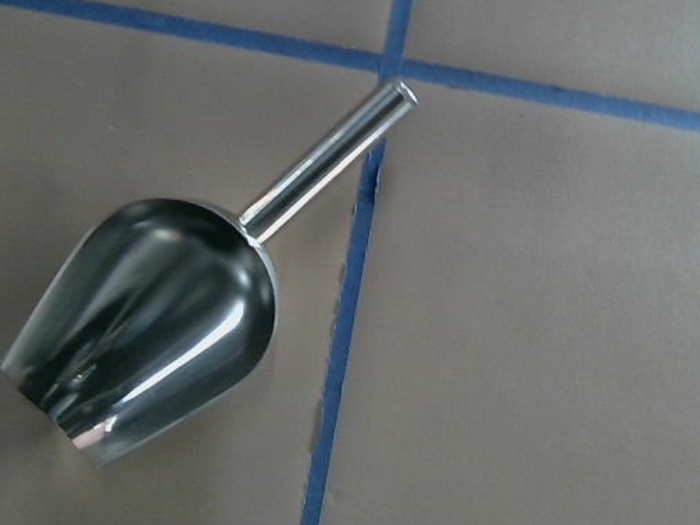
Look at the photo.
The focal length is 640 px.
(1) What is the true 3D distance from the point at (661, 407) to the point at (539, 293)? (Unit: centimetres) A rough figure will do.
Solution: Best guess: 9 centimetres.
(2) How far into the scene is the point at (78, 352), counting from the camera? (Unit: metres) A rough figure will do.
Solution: About 0.31 metres.
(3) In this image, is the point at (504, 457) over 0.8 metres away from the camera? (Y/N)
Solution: N.
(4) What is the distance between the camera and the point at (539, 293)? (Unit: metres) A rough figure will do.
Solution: It's 0.34 metres away.
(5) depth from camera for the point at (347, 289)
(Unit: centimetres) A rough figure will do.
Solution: It's roughly 34 centimetres from the lens.
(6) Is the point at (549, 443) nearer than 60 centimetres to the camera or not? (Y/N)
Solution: Y.
